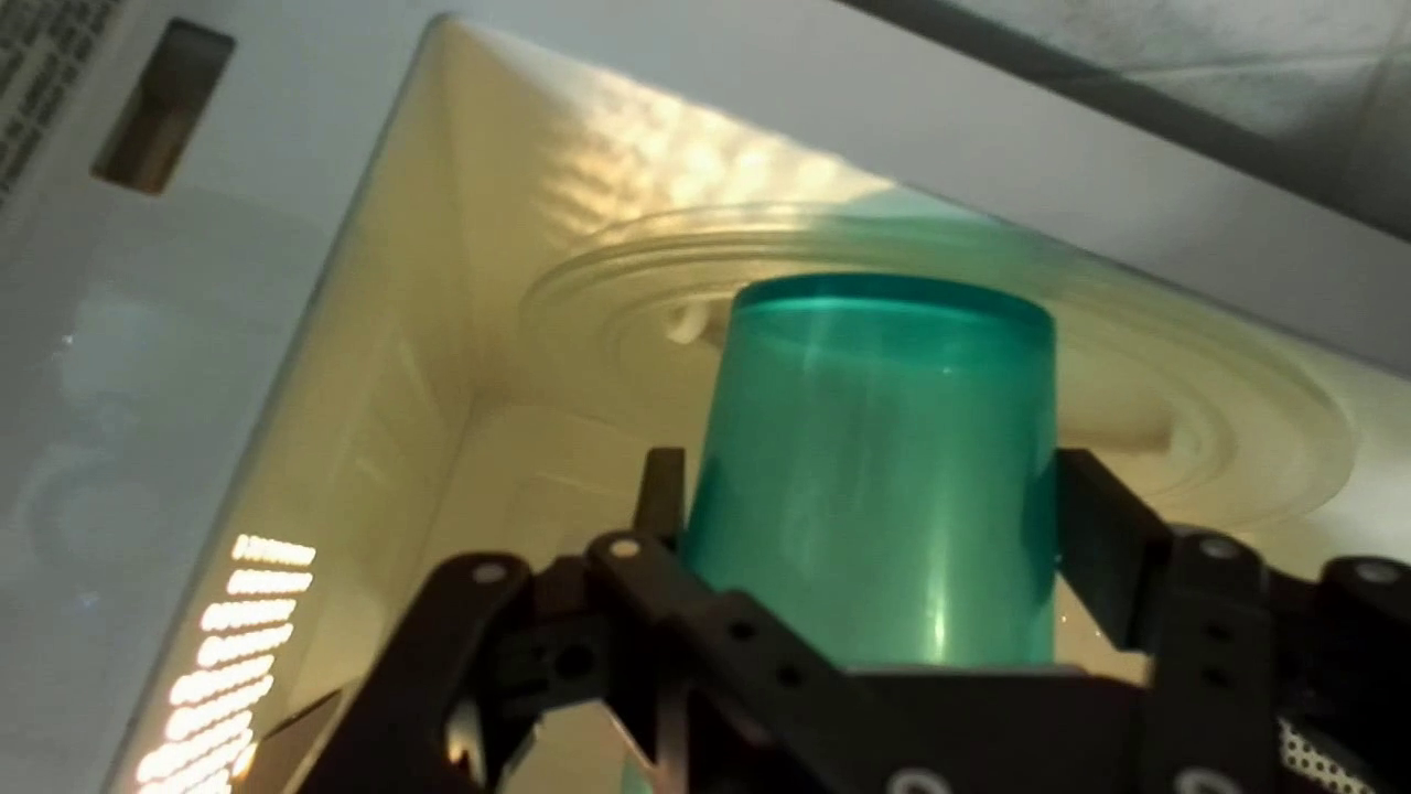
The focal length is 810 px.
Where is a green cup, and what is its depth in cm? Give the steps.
Location: (883, 463)
Edges: (703, 466), (1053, 473)
Apparent size = √((1053 - 703)² + (473 - 466)²) = 350 px
True size ≈ 6.7 cm
Depth = focal length · true size / apparent size = 810 · 6.7 / 350 = 15.5 cm
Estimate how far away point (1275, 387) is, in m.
0.18
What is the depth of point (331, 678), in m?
0.22
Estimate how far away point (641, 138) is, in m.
0.15
